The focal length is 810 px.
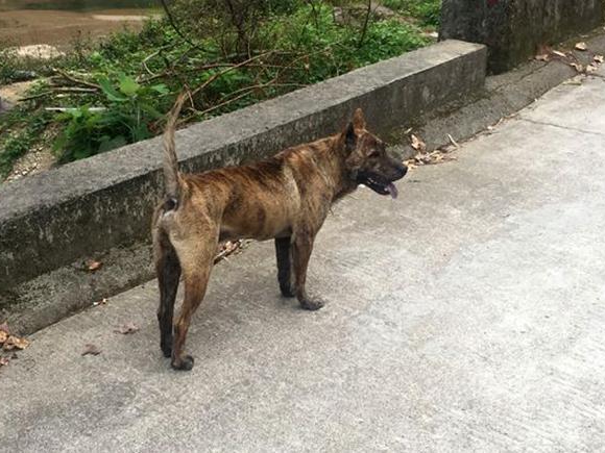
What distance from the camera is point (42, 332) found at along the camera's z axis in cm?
418

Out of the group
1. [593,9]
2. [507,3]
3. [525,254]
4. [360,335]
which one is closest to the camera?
[360,335]

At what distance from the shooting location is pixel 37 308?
4.19 m

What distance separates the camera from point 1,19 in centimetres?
1739

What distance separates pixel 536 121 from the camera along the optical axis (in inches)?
285

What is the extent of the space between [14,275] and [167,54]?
3716mm

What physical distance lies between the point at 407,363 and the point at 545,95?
4727 mm

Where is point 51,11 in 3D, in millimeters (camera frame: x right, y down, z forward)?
(-5601, -4798, 17929)

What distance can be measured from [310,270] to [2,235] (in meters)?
1.77

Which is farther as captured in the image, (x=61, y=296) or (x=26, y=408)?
(x=61, y=296)

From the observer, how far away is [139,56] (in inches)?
308

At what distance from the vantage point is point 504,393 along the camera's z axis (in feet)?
12.3

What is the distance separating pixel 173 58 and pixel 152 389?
4.08 m

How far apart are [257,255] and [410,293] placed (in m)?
1.03

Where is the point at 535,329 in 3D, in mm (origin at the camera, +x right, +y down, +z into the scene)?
(1228, 544, 4262)

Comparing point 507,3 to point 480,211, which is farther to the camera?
point 507,3

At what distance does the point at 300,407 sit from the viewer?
144 inches

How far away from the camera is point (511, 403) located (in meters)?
3.68

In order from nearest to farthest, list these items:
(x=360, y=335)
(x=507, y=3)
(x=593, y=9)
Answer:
(x=360, y=335) → (x=507, y=3) → (x=593, y=9)

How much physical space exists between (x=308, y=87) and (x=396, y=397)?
10.2 ft

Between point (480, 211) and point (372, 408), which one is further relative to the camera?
point (480, 211)

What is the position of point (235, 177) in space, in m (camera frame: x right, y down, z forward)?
(-0.34, -0.25, 4.04)

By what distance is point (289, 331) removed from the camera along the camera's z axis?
4253 mm
